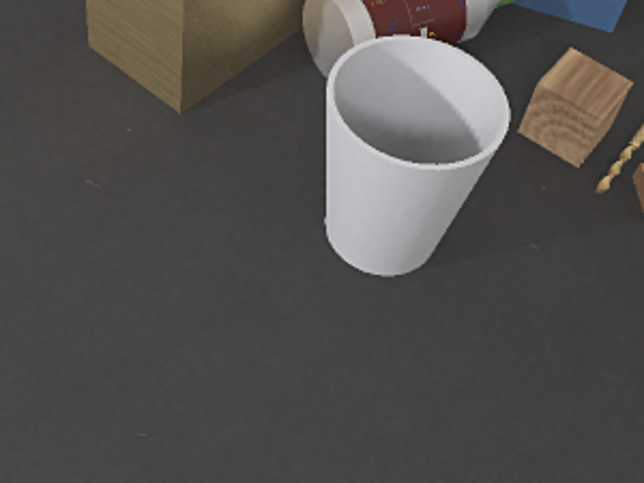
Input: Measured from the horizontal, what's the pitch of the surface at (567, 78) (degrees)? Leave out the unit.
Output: 0
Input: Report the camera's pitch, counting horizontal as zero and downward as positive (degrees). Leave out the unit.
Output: 53
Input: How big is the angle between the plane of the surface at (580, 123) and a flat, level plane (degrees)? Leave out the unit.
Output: 89
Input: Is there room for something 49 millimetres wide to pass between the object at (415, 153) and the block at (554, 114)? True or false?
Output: True
